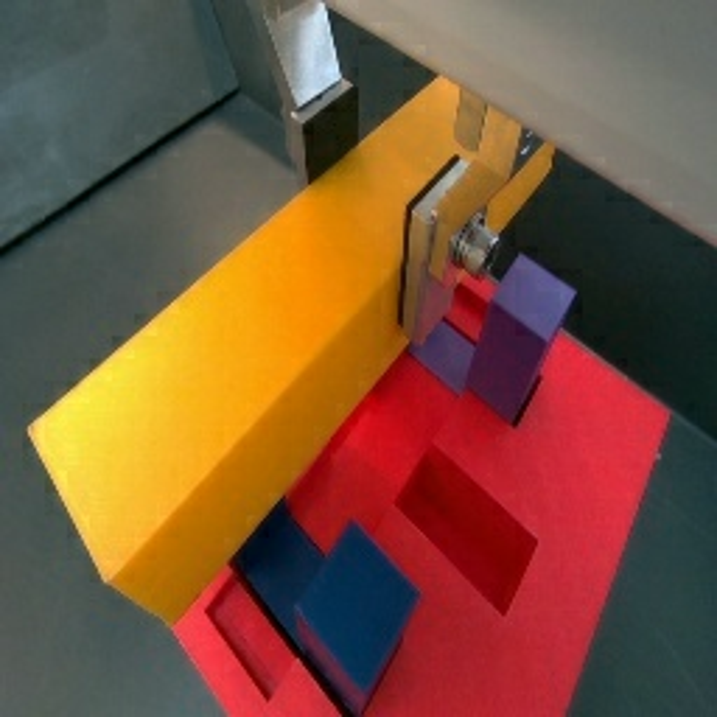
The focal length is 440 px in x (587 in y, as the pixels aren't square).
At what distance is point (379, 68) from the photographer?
341 mm

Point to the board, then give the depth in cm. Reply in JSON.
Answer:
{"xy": [547, 491], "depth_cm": 21.8}

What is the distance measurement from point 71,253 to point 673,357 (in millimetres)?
461

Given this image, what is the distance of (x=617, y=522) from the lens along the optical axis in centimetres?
21.1

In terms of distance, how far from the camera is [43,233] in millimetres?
375

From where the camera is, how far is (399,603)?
0.460 feet

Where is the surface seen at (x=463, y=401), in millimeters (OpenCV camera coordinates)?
(62, 18, 241)

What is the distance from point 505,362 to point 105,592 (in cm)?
23.8

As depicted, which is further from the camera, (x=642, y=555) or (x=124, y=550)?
(x=642, y=555)

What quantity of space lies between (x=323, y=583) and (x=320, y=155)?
102 mm

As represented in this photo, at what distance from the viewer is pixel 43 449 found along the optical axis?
91 mm

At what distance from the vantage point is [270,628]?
197mm

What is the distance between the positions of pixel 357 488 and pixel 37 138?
0.367 m

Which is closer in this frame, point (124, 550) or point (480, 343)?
point (124, 550)

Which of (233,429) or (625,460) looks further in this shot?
(625,460)

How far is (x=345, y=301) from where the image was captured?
11.2 centimetres

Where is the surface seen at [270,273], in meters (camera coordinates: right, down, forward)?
(-0.021, -0.017, 0.116)

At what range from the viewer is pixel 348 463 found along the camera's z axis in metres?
0.235
